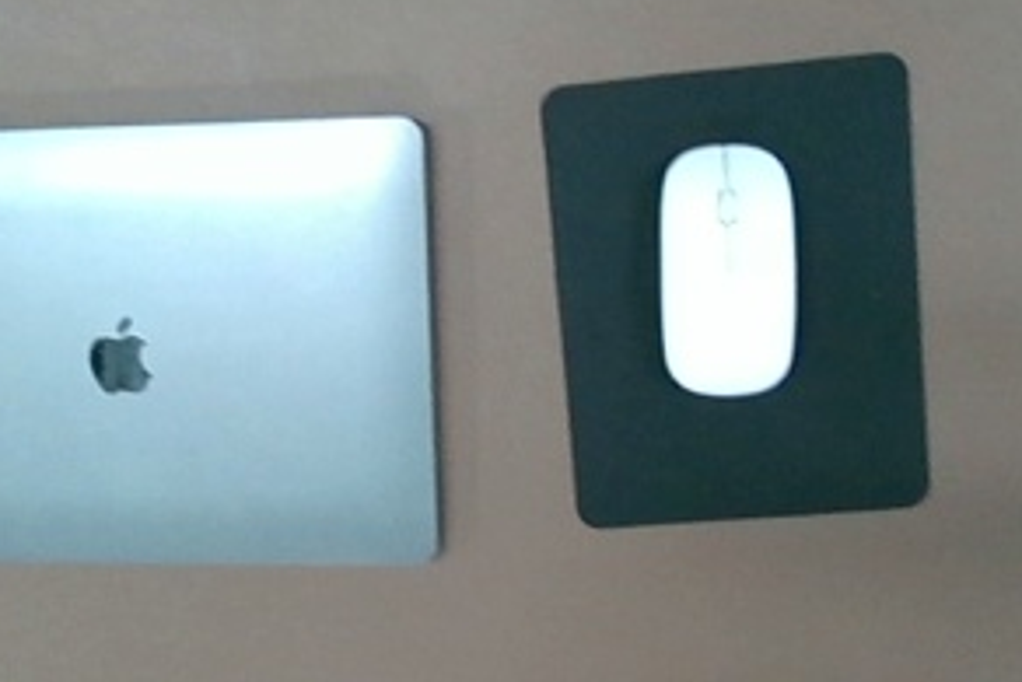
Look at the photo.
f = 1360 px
Of the two objects, the silver laptop at pixel 124,347 and the white mouse at pixel 729,208, the one that is longer in reality is the silver laptop.
The silver laptop at pixel 124,347 is the target; the vertical direction the white mouse at pixel 729,208 needs to travel in the image is down.
Relative to the white mouse at pixel 729,208, the silver laptop at pixel 124,347 is on the left in the image.
